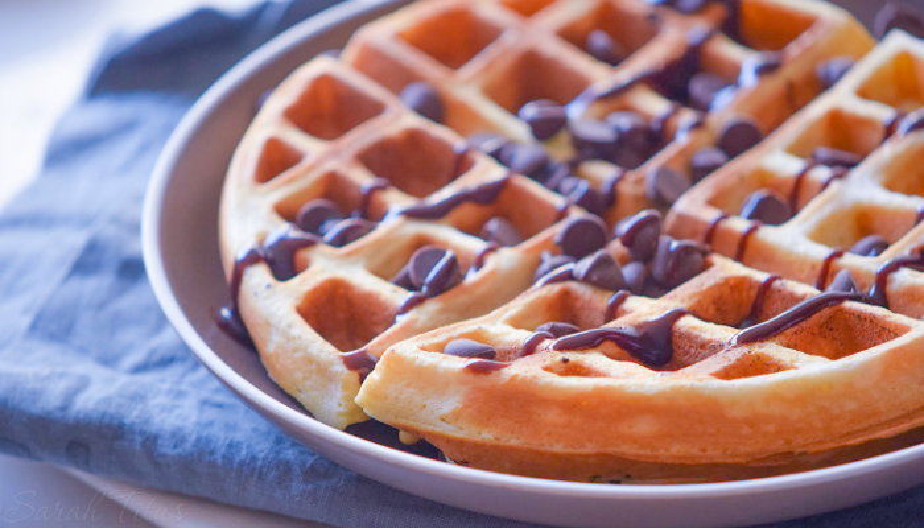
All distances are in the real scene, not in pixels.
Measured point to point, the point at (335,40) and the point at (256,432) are five inches apart.
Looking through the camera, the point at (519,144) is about twelve inches away.
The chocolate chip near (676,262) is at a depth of eleven inches.
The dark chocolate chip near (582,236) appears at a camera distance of eleven inches.
